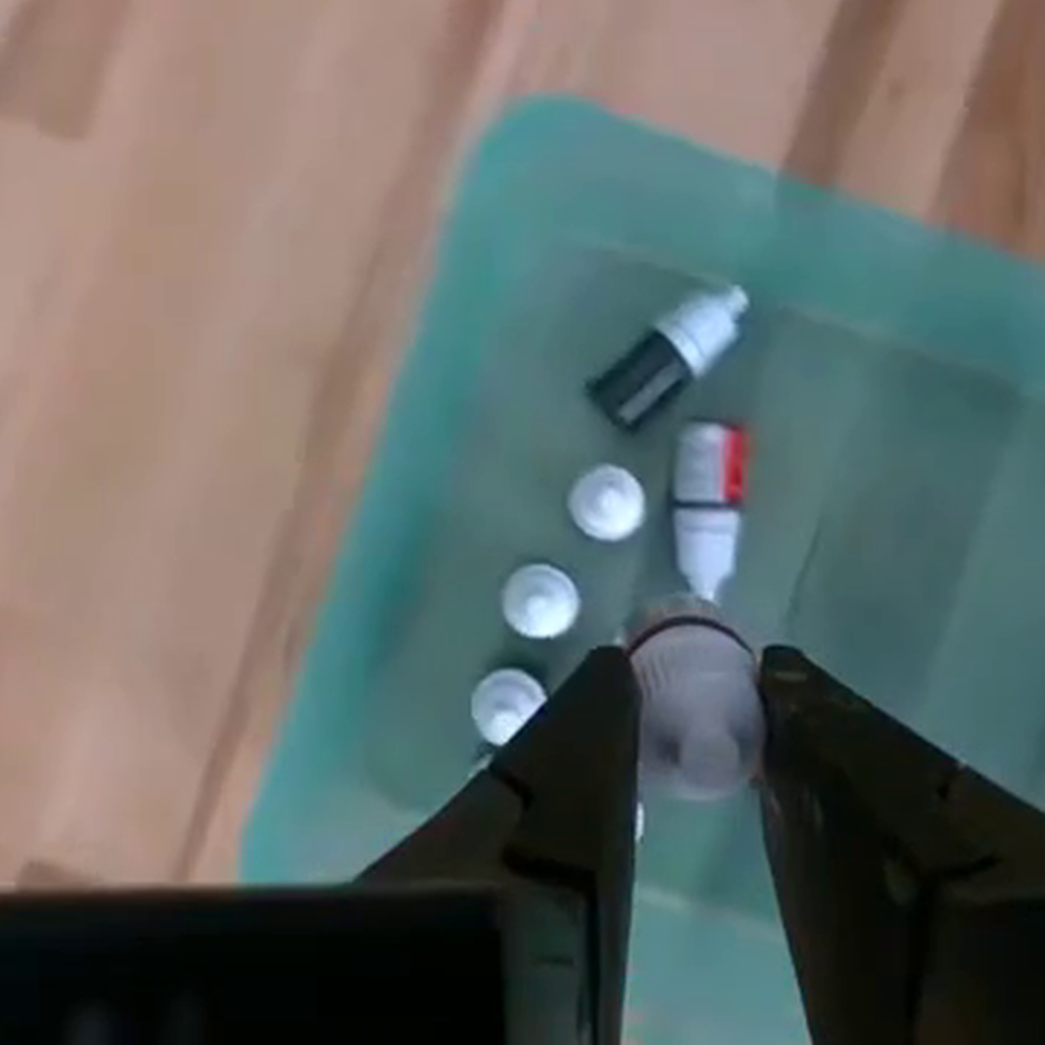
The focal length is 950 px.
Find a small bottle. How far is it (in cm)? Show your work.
Location: (691, 336)
Edges: (607, 412), (745, 291)
Apparent size = sqrt((745 - 607)^2 + (412 - 291)^2) = 184 px
Actual size ≈ 5.0 cm
Distance from the camera = focal length * actual size / apparent size = 950 * 5.0 / 184 = 25.8 cm
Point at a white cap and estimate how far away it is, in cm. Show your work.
Location: (542, 592)
Edges: (502, 601), (577, 601)
Apparent size = 577 - 502 = 75 px
Actual size ≈ 1.8 cm
Distance from the camera = focal length * actual size / apparent size = 950 * 1.8 / 75 = 22.8 cm
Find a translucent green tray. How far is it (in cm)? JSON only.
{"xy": [982, 406], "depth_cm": 26.9}
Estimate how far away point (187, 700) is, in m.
0.259
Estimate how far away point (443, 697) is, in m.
0.261
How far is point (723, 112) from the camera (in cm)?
26.4
